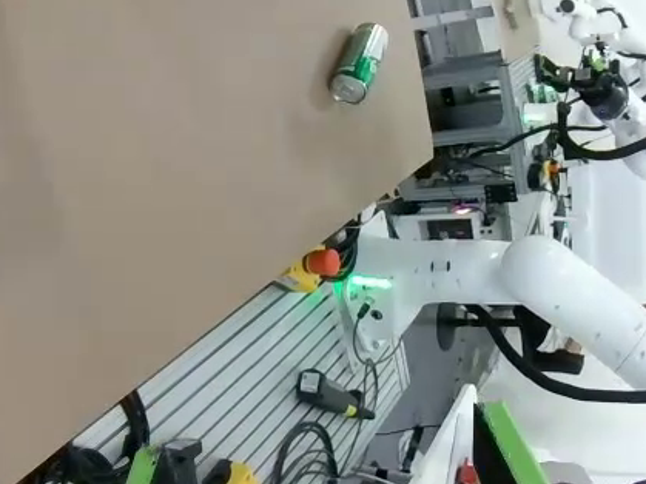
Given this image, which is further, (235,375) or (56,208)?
(235,375)

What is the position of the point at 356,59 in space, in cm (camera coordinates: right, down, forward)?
(4.6, -24.7, 72.4)

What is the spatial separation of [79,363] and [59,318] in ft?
0.14

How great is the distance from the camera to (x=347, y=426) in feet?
3.33

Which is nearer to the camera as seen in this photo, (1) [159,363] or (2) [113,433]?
(1) [159,363]

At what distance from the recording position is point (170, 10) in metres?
0.49

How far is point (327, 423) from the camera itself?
3.148 feet

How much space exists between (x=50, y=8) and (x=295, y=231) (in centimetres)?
38.6

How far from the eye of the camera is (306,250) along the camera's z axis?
27.18 inches

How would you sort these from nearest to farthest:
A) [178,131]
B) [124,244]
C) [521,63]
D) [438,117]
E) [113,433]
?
1. [124,244]
2. [178,131]
3. [113,433]
4. [521,63]
5. [438,117]

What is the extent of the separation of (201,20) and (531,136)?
2178mm

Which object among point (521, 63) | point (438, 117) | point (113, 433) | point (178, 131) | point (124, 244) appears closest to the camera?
point (124, 244)

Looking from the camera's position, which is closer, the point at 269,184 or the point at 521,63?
the point at 269,184

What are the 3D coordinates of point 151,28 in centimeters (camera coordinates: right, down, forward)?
(-15.6, -19.9, 47.4)

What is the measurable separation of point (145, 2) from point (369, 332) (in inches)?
29.40

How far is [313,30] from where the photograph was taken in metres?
0.70

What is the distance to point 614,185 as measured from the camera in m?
2.47

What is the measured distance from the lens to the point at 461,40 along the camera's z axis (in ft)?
11.30

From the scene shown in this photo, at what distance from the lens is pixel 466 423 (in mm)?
1262

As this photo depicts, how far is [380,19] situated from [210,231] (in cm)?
52.8

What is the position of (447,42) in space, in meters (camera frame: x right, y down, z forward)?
(0.808, -1.302, 3.407)

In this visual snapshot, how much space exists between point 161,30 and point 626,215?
101.71 inches

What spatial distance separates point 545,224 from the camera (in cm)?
269.7
